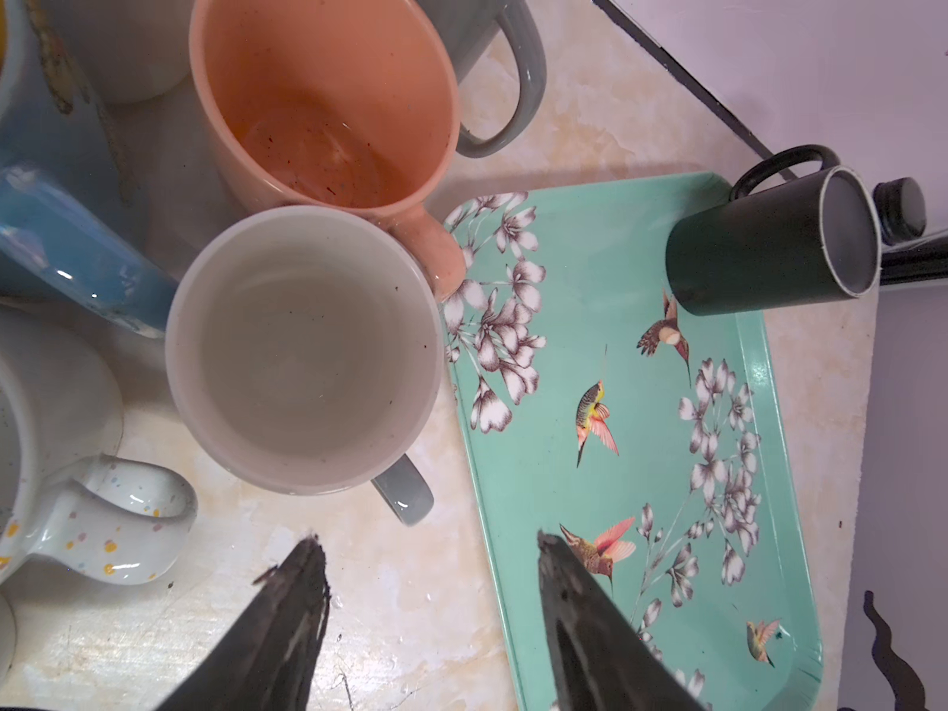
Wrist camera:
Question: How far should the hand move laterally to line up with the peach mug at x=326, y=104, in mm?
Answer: Looks like 47 mm left.

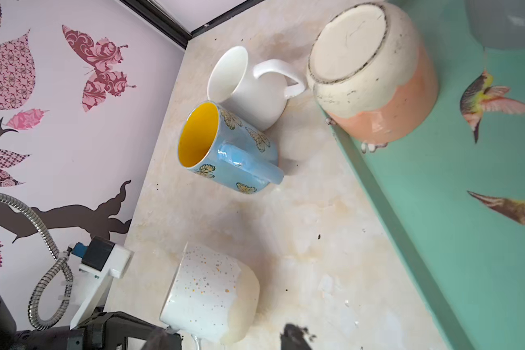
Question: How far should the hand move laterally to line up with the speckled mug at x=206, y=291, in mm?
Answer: Looks like 14 mm left.

